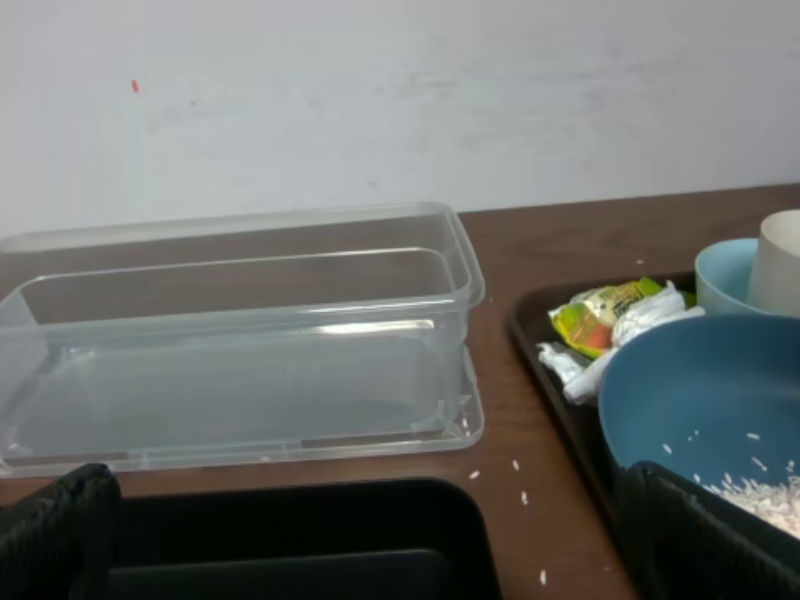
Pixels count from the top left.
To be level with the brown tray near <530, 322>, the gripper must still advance 29.2 cm.
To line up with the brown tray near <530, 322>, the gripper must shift right.
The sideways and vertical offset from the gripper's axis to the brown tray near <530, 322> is 12.5 cm to the right and 12.3 cm down.
